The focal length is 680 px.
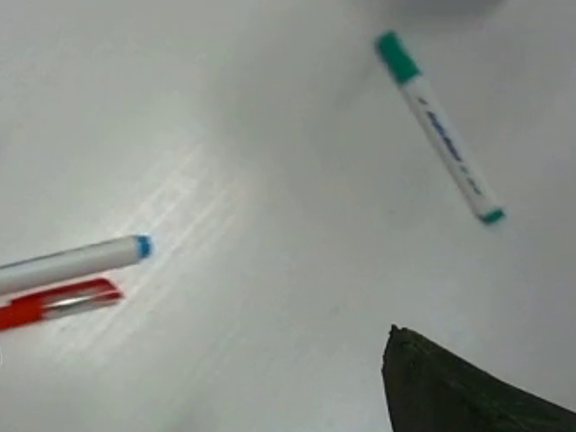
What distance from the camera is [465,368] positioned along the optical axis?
0.12 m

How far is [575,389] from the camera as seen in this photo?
394 mm

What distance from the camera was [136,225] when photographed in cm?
33.0

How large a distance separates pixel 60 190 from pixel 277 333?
0.13 m

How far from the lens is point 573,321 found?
1.325 ft

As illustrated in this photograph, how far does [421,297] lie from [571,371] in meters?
0.10

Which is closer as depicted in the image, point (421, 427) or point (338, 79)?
point (421, 427)

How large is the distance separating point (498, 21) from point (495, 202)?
4.57 inches

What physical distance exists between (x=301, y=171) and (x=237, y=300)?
7.8 centimetres

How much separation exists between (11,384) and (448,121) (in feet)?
0.89

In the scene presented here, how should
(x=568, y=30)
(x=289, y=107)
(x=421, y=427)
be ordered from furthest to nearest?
(x=568, y=30), (x=289, y=107), (x=421, y=427)

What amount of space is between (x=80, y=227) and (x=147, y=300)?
1.87 inches

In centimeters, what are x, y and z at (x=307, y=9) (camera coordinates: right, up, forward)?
(1.0, 11.4, 39.1)

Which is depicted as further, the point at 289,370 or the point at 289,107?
the point at 289,107

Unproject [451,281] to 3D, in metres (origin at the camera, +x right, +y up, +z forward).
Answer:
(0.088, -0.036, 0.383)

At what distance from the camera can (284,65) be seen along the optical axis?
37.8cm

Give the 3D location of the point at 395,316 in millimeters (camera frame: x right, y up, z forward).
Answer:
(56, -53, 366)

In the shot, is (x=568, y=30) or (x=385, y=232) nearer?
(x=385, y=232)

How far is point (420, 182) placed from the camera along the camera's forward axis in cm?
39.0

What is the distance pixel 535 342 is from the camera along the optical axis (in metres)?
0.39

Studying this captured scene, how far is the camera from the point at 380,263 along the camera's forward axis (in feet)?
1.21

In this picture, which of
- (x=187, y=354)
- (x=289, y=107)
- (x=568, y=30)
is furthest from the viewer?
(x=568, y=30)

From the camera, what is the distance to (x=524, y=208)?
1.345ft
